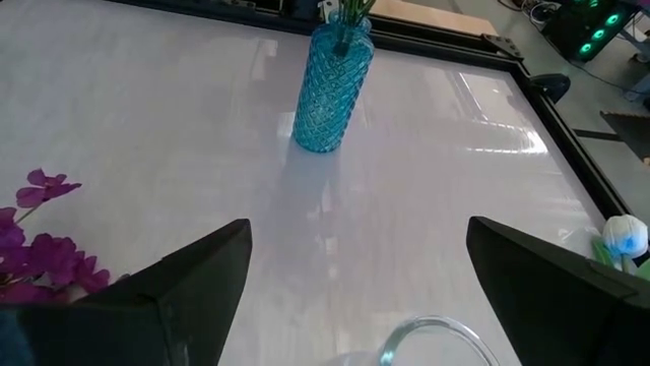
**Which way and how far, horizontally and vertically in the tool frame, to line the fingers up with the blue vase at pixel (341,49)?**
0.4 centimetres to the right / 6.3 centimetres up.

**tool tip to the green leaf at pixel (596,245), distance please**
37.7 centimetres.

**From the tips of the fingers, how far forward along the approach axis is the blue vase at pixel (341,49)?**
20.0 centimetres.

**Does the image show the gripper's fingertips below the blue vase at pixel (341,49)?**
Yes.

